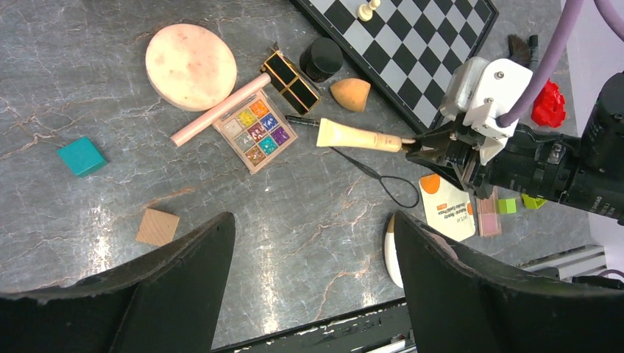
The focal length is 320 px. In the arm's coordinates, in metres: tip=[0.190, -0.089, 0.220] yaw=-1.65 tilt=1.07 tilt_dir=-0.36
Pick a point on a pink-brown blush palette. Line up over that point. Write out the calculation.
Pink-brown blush palette: pixel (258, 134)
Spot straight below the gripper: (226, 217)
Offset right in the picture ≈ 0.032 m
Offset up in the picture ≈ 0.093 m
Picture right, in the arm's axes = (cos(yaw), sin(yaw)) = (cos(-1.65), sin(-1.65)) = (-0.079, -0.997)
Picture up, in the arm's axes = (-sin(yaw), cos(yaw)) = (0.997, -0.079)
Move = offset right × picture right + offset up × picture up = 0.032 × (-0.079, -0.997) + 0.093 × (0.997, -0.079) = (0.090, -0.039) m
Target = tip + move = (0.190, -0.089) + (0.090, -0.039) = (0.280, -0.128) m
Distance to move = √(0.090² + (-0.039)²) = 0.098 m
Lined up before moving (within 0.02 m)? 0.098 ≥ 0.02, so no
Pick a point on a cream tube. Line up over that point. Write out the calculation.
Cream tube: pixel (260, 81)
Spot straight below the gripper: (226, 217)
Offset right in the picture ≈ 0.030 m
Offset up in the picture ≈ 0.152 m
Picture right, in the arm's axes = (cos(yaw), sin(yaw)) = (cos(-1.65), sin(-1.65)) = (-0.079, -0.997)
Picture up, in the arm's axes = (-sin(yaw), cos(yaw)) = (0.997, -0.079)
Move = offset right × picture right + offset up × picture up = 0.030 × (-0.079, -0.997) + 0.152 × (0.997, -0.079) = (0.149, -0.042) m
Target = tip + move = (0.190, -0.089) + (0.149, -0.042) = (0.339, -0.131) m
Distance to move = √(0.149² + (-0.042)²) = 0.155 m
Lined up before moving (within 0.02 m)? 0.155 ≥ 0.02, so no
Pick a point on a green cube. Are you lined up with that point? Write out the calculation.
Green cube: pixel (81, 156)
Spot straight below the gripper: (226, 217)
Offset right in the picture ≈ -0.128 m
Offset up in the picture ≈ 0.053 m
Picture right, in the arm's axes = (cos(yaw), sin(yaw)) = (cos(-1.65), sin(-1.65)) = (-0.079, -0.997)
Picture up, in the arm's axes = (-sin(yaw), cos(yaw)) = (0.997, -0.079)
Move = offset right × picture right + offset up × picture up = -0.128 × (-0.079, -0.997) + 0.053 × (0.997, -0.079) = (0.063, 0.123) m
Target = tip + move = (0.190, -0.089) + (0.063, 0.123) = (0.253, 0.034) m
Distance to move = √(0.063² + 0.123²) = 0.138 m
Lined up (within 0.02 m)? 0.138 ≥ 0.02, so no
